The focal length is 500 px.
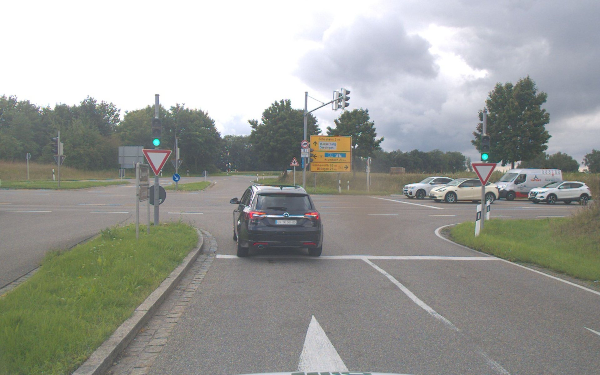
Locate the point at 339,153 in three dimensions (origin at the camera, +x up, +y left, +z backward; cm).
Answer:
(234, -282, -4070)

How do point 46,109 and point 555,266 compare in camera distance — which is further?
point 46,109

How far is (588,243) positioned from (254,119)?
200 feet

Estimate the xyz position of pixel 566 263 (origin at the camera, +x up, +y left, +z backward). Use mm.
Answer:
(-1464, -5108, -9841)

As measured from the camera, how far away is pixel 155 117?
75606 millimetres

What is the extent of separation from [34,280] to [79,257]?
1.41m

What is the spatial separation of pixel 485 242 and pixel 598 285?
16.4 feet

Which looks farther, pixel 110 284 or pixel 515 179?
pixel 515 179

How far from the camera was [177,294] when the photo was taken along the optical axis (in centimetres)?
688

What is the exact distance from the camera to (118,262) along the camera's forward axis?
7.89m

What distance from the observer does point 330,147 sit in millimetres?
40522

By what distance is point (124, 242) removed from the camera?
10.1m

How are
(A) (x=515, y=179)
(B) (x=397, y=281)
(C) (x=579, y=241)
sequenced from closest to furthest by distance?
(B) (x=397, y=281) < (C) (x=579, y=241) < (A) (x=515, y=179)

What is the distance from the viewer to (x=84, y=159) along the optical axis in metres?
62.5

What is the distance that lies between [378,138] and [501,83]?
14296mm

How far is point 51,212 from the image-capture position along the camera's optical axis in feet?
66.0

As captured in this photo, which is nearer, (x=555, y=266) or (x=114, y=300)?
(x=114, y=300)

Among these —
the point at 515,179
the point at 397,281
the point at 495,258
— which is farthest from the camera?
the point at 515,179

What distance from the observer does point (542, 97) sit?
166 ft

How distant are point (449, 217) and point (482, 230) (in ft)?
22.0

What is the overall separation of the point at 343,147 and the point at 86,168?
3709 cm

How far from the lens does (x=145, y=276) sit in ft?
23.4

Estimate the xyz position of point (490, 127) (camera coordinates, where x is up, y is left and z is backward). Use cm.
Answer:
(554, -1916, -5201)
